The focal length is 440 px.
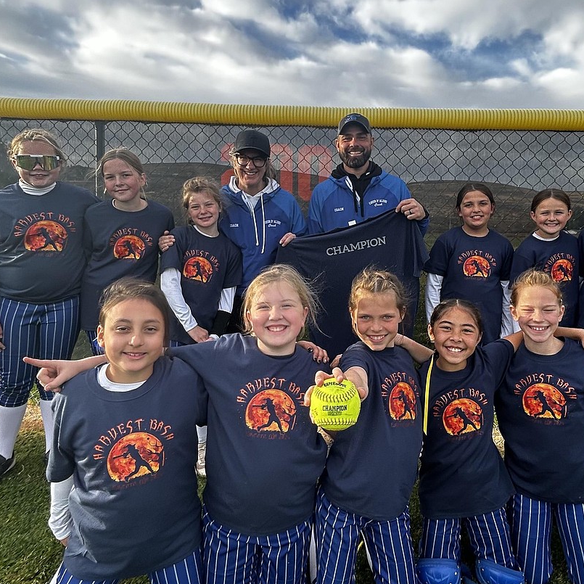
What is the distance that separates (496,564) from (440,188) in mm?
2476

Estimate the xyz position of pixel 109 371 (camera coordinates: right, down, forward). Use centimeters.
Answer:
(-77, 33, 202)

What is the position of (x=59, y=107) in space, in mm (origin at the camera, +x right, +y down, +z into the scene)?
(-1768, -1424, 3490)

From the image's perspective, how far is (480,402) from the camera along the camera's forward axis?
85.3 inches

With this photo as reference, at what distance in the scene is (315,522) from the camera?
7.03ft

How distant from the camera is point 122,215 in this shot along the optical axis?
2861mm

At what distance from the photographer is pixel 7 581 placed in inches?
93.4

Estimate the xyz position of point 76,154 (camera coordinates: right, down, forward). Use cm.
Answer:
(-168, -109, 361)

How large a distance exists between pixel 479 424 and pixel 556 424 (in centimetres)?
39

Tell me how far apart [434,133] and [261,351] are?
2.29 m

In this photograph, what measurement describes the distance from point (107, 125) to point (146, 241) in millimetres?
1329

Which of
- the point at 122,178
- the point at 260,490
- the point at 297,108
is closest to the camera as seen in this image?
the point at 260,490

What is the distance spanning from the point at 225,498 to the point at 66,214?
76.6 inches

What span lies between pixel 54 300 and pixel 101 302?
0.93 feet

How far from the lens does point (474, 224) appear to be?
2815mm

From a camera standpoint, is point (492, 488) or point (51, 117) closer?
point (492, 488)

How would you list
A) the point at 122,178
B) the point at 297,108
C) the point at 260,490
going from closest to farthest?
the point at 260,490, the point at 122,178, the point at 297,108

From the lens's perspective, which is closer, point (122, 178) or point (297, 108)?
point (122, 178)

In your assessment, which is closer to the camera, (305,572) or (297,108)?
(305,572)

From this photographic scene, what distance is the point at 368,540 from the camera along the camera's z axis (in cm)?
212

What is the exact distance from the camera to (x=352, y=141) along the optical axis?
282 centimetres

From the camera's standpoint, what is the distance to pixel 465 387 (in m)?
2.16

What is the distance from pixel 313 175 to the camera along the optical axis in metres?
3.47
